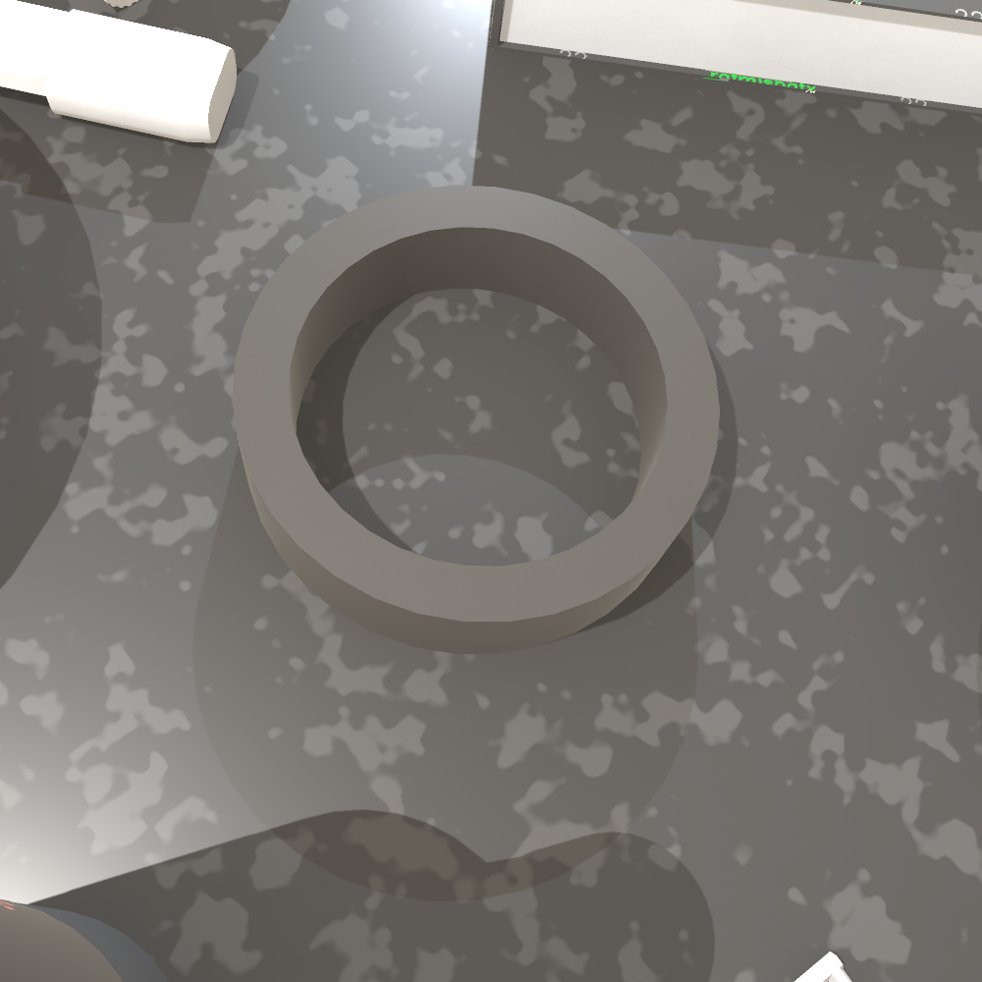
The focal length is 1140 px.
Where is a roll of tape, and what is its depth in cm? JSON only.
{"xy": [522, 266], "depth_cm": 25.3}
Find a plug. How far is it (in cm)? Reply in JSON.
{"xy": [118, 71], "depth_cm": 25.9}
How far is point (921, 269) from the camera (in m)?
0.28
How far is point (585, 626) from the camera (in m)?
0.23
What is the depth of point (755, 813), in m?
0.23
